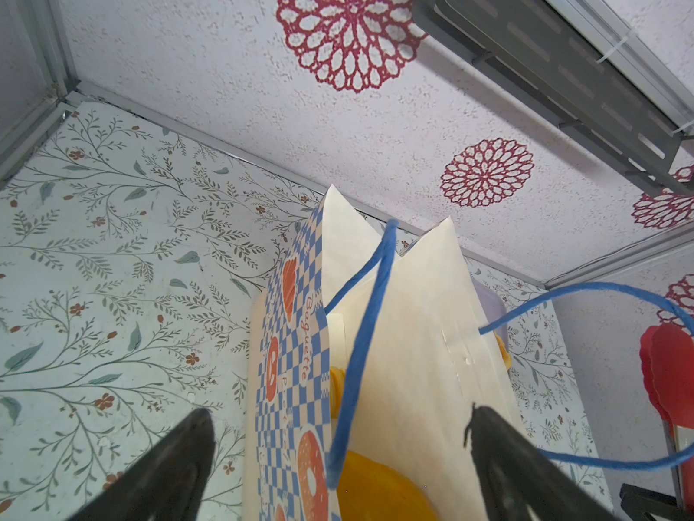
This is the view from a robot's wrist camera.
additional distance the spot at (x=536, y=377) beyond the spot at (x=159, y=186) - 21 cm
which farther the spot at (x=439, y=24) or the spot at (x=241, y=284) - The spot at (x=241, y=284)
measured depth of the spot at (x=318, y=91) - 48 cm
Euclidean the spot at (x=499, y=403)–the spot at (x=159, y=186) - 51 cm
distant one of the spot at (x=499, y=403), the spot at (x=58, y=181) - The spot at (x=58, y=181)
